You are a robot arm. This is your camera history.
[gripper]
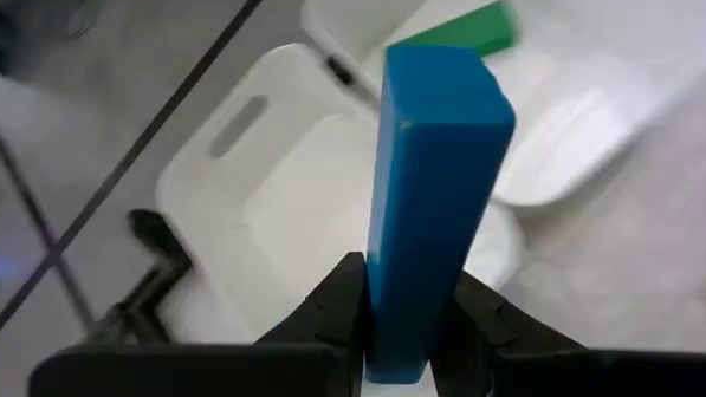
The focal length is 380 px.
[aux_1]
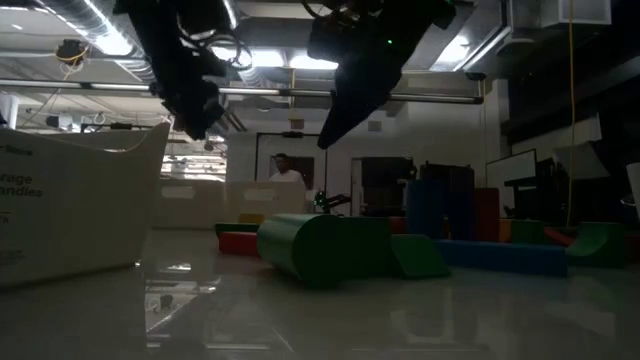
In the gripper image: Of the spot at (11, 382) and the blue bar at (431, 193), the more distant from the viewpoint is the spot at (11, 382).
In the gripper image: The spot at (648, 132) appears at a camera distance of 23.4 cm.
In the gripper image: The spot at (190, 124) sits 152.6 cm from the camera.
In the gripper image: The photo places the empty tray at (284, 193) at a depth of 31.3 cm.
